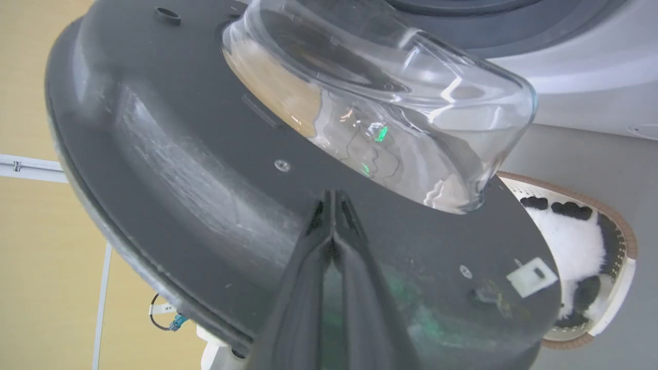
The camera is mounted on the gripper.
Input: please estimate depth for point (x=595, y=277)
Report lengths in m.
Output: Roughly 0.347 meters.
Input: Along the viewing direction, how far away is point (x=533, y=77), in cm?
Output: It's 31.1 centimeters away.
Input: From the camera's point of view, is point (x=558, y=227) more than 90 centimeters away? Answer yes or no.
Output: No.
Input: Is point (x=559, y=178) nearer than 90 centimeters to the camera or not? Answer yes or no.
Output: Yes.
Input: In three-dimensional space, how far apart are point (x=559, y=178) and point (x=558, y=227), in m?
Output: Best guess: 0.139 meters.
